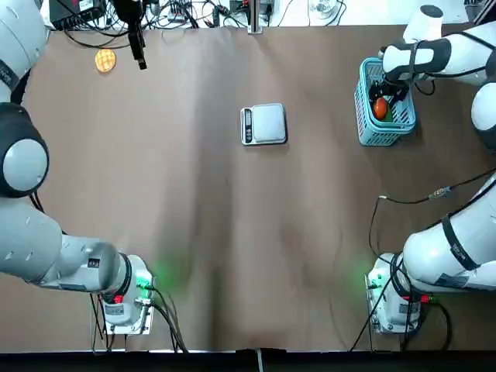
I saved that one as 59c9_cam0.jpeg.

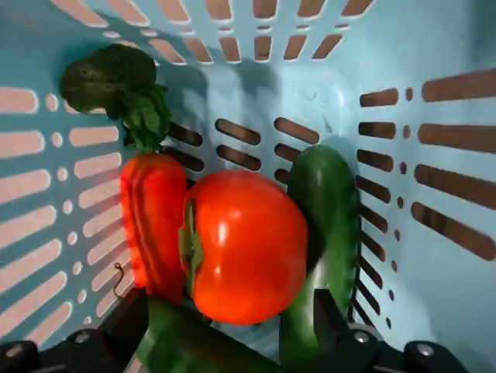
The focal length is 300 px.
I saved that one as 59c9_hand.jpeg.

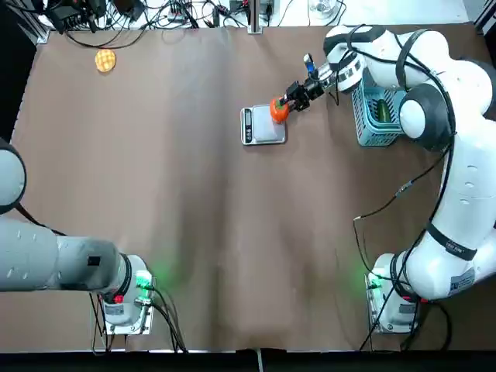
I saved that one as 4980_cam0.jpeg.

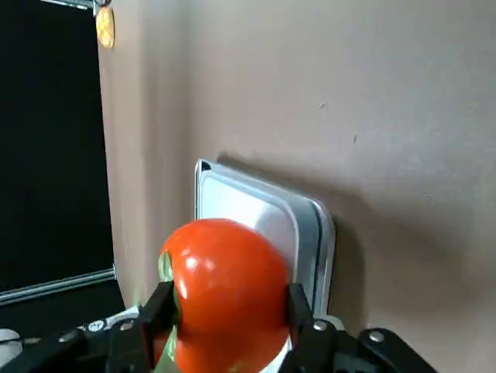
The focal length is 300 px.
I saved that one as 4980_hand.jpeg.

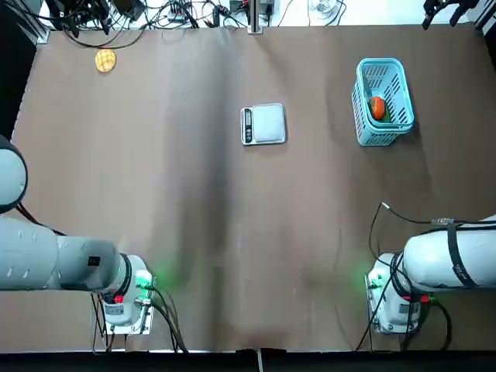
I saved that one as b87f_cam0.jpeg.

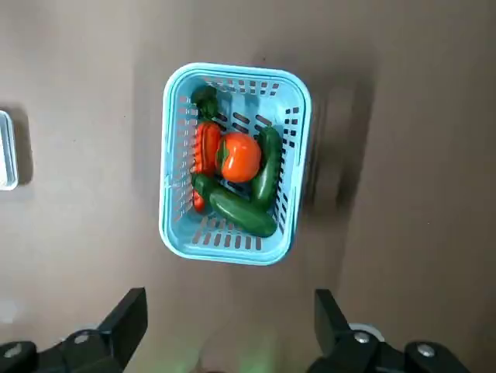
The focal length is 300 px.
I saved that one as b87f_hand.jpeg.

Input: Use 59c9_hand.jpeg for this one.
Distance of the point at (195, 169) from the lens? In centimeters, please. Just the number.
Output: 21.9
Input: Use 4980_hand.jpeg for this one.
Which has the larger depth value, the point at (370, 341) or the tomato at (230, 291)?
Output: tomato at (230, 291)
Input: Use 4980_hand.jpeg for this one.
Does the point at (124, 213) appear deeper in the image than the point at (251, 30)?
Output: Yep
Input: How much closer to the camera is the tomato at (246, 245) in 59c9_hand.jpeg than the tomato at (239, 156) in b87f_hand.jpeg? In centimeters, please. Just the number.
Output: 33.0
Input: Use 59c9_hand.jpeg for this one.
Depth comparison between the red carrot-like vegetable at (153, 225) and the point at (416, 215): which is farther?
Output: red carrot-like vegetable at (153, 225)
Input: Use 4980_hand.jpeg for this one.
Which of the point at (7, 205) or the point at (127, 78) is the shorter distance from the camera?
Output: point at (127, 78)
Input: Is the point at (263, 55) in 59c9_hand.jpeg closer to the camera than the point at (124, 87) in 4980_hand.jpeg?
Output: Yep
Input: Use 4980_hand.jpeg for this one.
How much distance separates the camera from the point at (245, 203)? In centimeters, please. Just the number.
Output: 20.9
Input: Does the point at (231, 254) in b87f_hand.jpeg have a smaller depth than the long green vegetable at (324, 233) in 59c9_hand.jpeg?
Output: Nope
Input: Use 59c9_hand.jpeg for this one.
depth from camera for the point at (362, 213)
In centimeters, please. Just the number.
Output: 18.3
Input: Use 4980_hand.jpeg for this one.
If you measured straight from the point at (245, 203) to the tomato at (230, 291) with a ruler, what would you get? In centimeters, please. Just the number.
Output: 8.6
